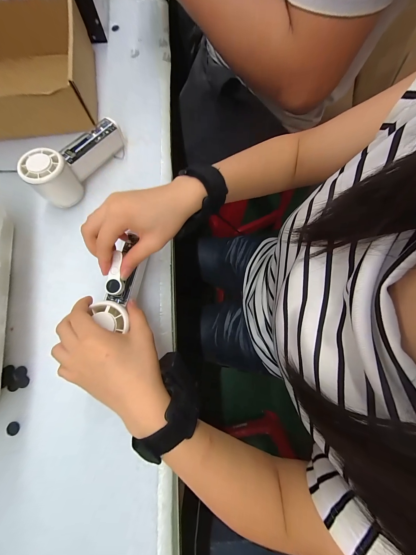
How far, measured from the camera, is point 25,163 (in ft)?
0.885

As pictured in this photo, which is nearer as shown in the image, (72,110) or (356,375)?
(356,375)

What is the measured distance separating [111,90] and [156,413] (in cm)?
51.5

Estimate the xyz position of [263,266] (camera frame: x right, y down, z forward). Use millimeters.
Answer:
(113, -22, 415)

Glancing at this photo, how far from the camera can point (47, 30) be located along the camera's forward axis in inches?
14.14

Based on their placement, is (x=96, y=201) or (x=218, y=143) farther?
(x=218, y=143)

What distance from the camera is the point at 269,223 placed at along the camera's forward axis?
0.919 metres

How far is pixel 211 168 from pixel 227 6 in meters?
0.255

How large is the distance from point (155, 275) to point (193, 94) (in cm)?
39.6

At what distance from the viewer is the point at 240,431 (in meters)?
0.789

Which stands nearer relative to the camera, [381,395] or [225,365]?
[381,395]

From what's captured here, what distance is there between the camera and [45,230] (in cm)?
30.4

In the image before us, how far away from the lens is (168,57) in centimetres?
40.0

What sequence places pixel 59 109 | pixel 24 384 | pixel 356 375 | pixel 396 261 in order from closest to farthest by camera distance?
pixel 396 261, pixel 356 375, pixel 24 384, pixel 59 109

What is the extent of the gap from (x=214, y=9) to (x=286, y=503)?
0.602m

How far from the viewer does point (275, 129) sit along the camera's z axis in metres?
0.461

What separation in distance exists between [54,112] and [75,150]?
3.64 inches

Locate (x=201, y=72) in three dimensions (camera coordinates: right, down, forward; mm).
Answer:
(-14, -458, 461)

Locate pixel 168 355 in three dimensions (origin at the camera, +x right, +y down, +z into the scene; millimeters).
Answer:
(-47, 95, 248)

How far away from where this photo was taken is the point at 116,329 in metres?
0.223

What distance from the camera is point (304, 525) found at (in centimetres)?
18.2

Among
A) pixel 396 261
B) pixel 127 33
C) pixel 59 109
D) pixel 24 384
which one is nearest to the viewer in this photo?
pixel 396 261

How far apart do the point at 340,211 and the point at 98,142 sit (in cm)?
34.3
